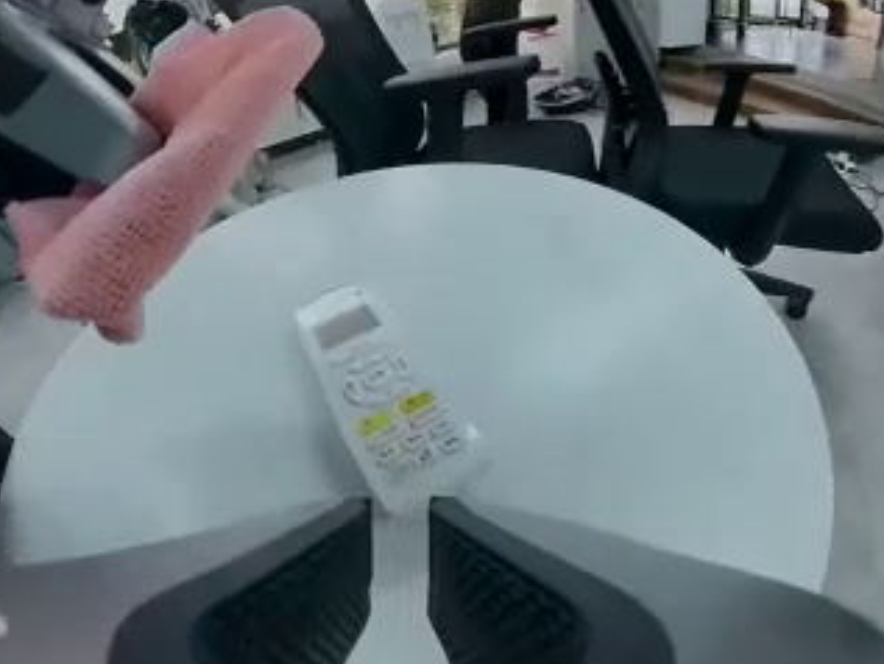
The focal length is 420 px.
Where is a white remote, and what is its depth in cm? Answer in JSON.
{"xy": [405, 439], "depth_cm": 17.0}
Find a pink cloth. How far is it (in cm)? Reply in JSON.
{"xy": [96, 252], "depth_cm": 8.9}
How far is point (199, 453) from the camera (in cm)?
21.1
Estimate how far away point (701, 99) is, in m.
2.51
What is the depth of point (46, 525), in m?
0.18
